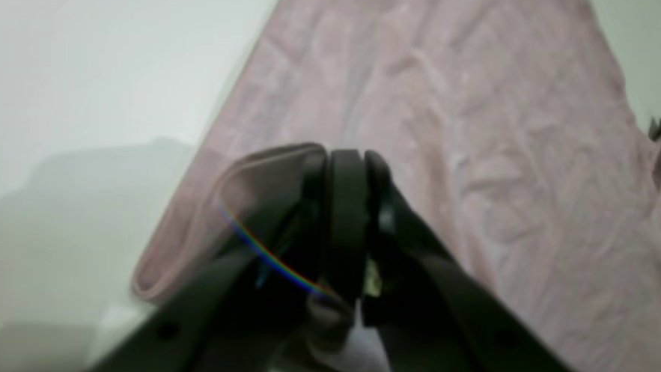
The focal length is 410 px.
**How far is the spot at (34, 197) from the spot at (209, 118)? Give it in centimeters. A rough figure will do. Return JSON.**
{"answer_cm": 8}

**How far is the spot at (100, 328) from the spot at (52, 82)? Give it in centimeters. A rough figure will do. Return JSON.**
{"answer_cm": 10}

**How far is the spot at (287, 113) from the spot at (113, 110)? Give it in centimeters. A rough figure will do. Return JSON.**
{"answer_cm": 8}

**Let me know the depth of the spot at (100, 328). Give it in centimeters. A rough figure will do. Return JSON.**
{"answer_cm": 17}

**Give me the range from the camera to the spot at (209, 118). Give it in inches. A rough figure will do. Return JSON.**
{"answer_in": 8}

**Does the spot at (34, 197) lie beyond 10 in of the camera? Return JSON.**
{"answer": false}

